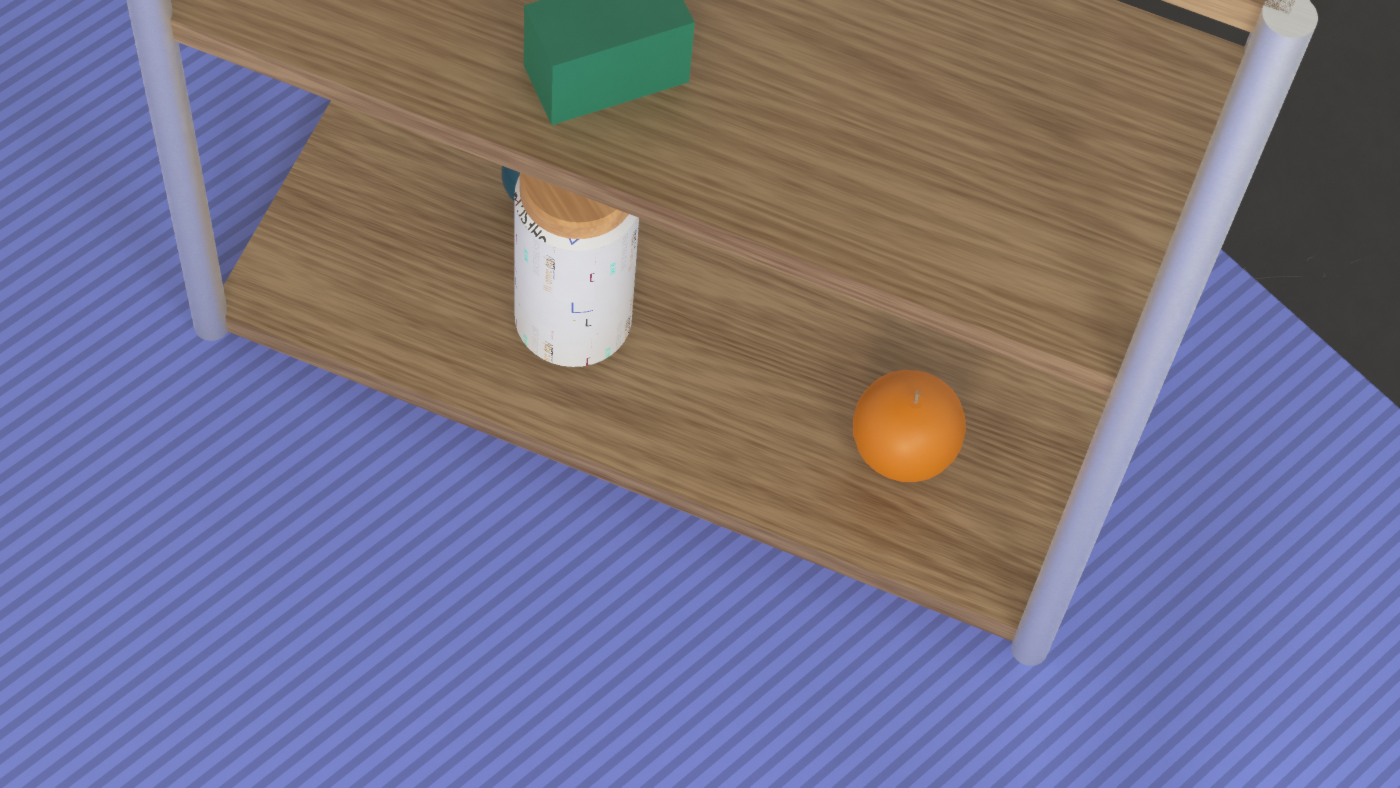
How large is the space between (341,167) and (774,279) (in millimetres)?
256

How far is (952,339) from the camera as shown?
1563 mm

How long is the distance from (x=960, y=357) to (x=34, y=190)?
536 millimetres

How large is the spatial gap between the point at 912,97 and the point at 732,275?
0.962ft

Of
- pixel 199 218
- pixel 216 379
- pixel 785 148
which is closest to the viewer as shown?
pixel 785 148

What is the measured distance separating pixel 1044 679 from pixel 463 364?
1.182ft

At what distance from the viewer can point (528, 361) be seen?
1.541 m

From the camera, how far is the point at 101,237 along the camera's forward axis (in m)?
1.582

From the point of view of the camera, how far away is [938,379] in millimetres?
1496

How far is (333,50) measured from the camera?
1295 mm

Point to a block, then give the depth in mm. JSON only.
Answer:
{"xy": [604, 52], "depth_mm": 1248}

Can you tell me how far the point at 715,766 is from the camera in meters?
1.452

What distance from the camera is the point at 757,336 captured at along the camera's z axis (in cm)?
155.6

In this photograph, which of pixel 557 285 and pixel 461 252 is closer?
pixel 557 285

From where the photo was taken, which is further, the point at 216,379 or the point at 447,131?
the point at 216,379

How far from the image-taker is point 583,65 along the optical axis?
4.103 feet

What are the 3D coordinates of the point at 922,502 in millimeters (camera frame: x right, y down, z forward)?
(121, 59, 1513)

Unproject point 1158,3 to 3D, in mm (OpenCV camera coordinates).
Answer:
(471, -401, 2863)
